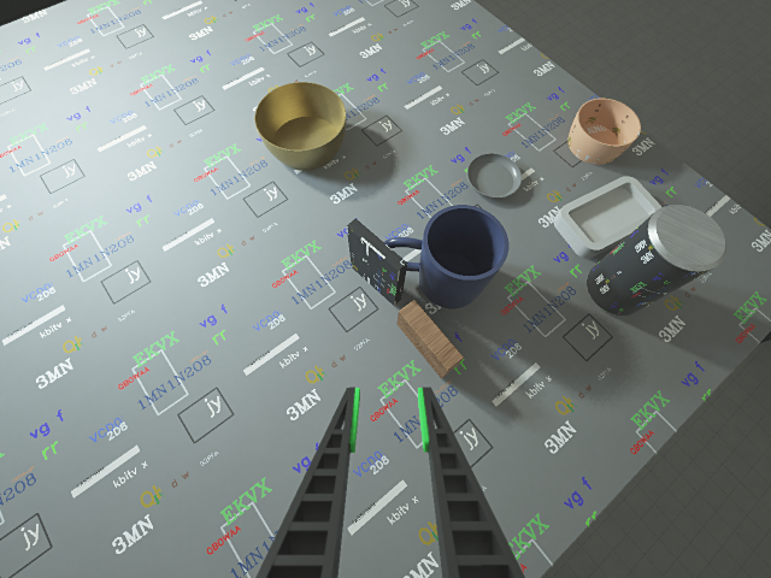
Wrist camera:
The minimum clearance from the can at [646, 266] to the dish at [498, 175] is 12.5 cm.
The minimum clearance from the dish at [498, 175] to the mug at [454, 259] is 7.9 cm.
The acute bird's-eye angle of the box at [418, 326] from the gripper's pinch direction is 52 deg.
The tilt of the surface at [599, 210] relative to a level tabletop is 0 deg.
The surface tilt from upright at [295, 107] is 18 deg.
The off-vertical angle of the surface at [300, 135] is 90 deg.
